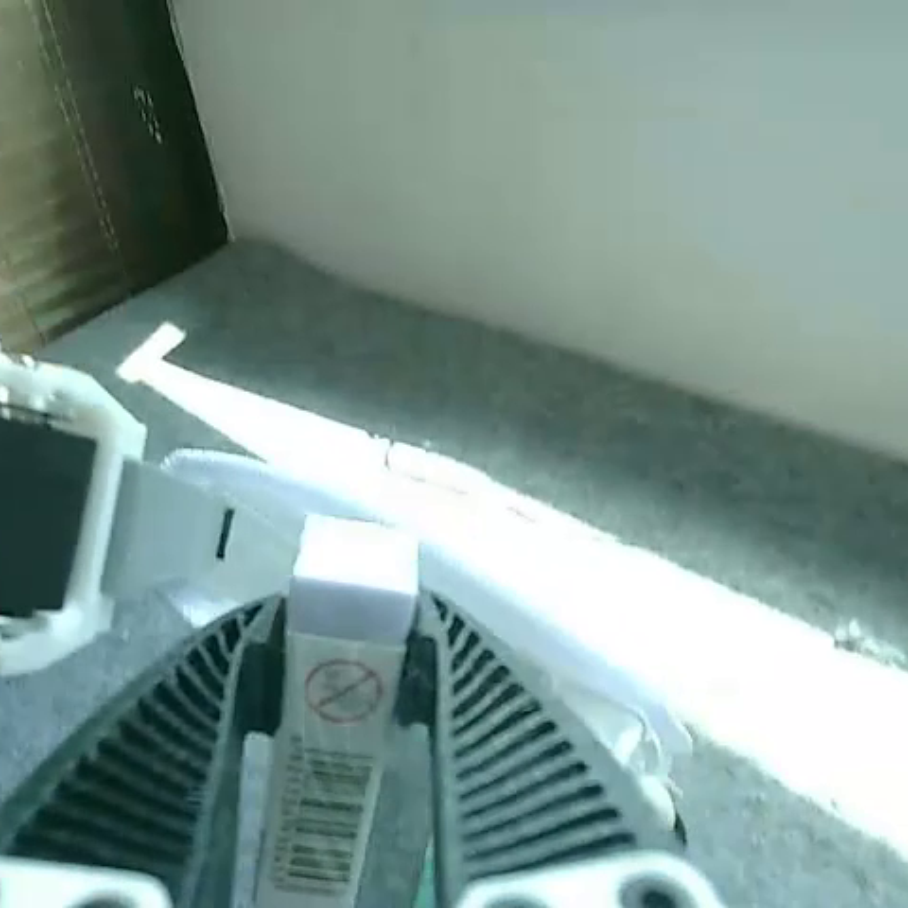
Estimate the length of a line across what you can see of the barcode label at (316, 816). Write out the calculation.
Actual size ≈ 1.3 cm
Endpoints: (280, 812), (361, 823)
Size in pixels = √((361 - 280)² + (823 - 812)²) = 82 px
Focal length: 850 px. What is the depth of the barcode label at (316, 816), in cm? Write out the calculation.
Depth = focal length × actual size / size in pixels = 850 × 1.3 / 82 = 13.5 cm
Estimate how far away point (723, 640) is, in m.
0.39
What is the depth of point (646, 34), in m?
0.45
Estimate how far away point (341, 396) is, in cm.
58.2
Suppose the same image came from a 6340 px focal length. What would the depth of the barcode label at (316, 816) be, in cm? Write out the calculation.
Depth = focal length × actual size / size in pixels = 6340 × 1.3 / 82 = 100.5 cm
